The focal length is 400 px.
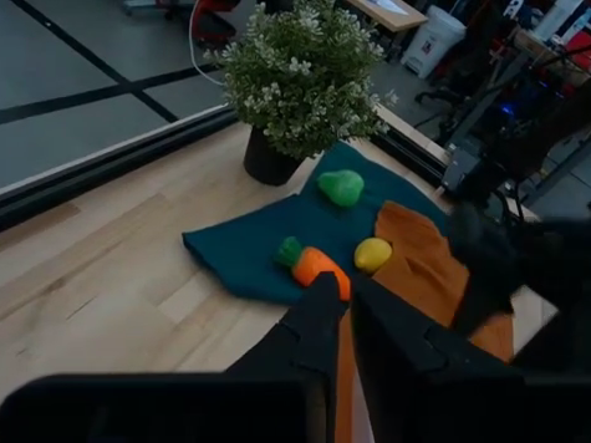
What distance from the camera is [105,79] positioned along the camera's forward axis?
2111 mm

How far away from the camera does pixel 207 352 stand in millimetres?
332

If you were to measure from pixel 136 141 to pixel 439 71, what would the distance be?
14.089 ft

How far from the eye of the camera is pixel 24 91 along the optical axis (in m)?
1.79

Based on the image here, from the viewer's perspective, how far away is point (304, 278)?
15.93 inches

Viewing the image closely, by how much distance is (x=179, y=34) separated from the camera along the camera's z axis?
2867 mm

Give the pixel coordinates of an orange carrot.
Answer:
[316,264]

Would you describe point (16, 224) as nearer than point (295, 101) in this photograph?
Yes

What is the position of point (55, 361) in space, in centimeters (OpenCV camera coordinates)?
(-16.7, 9.8, 28.3)

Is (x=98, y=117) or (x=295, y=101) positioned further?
(x=98, y=117)

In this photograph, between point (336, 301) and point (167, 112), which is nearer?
point (336, 301)

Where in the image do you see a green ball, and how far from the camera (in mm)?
(341, 188), 526 mm

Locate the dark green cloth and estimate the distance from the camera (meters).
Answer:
[244, 251], 0.411 meters

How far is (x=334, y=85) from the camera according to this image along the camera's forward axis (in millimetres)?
407

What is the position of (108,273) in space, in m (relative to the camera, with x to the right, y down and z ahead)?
(-0.158, 0.044, 0.345)

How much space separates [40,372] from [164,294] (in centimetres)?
10.6

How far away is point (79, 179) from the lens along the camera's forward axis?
382mm

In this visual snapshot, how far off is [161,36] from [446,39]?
8.632 ft

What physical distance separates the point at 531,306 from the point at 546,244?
39.2cm

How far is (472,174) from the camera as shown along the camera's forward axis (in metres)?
0.70
